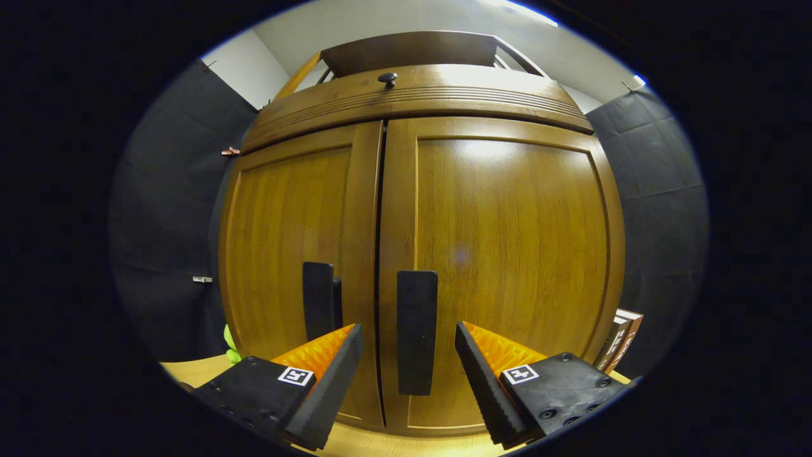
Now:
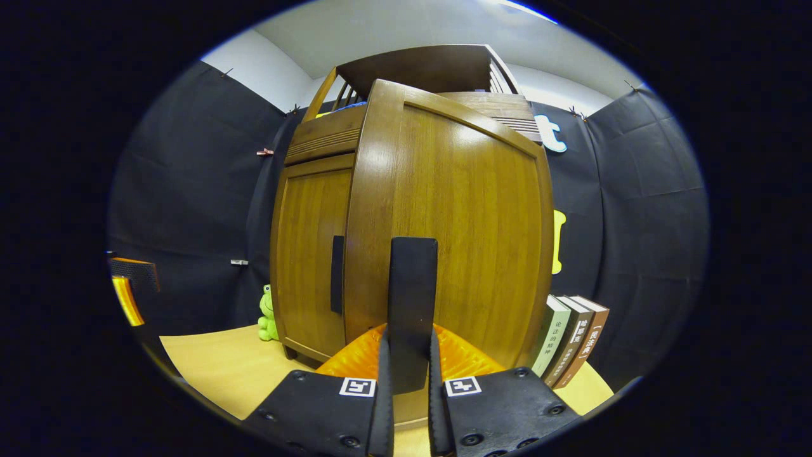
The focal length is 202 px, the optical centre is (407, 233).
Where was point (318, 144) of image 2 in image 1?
[285, 122]
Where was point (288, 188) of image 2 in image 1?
[241, 184]
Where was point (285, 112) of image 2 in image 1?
[257, 108]
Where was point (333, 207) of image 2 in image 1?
[301, 211]
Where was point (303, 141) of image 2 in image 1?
[267, 122]
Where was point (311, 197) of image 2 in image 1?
[268, 197]
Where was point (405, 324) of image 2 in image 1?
moved
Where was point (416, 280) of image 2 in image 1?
moved
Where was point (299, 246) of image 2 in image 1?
[253, 273]
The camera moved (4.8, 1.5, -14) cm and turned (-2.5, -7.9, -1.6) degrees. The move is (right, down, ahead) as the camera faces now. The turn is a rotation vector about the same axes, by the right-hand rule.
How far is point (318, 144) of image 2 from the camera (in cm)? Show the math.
In image 1: (285, 122)
Lens distortion: too large to triangulate
Depth by eye ≈ 38.8 cm
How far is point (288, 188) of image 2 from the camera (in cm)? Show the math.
In image 1: (241, 184)
Lens distortion: too large to triangulate
Depth by eye ≈ 39.9 cm
